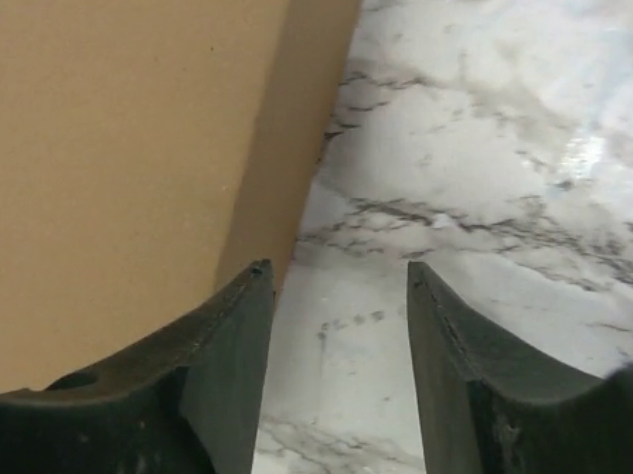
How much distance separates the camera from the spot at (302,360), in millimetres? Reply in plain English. Along the camera's viewing axis, the spot at (302,360) is 230 mm out.
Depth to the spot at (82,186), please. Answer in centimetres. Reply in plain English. The distance from the camera to the spot at (82,186) is 17.2 cm.
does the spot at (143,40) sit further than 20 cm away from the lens No
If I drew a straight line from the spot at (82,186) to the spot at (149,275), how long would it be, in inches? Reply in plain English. Measured point to point, the spot at (82,186) and the spot at (149,275) are 1.3 in apart.
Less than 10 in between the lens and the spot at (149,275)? Yes
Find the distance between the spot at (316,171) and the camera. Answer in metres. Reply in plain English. The depth of the spot at (316,171) is 0.216 m.
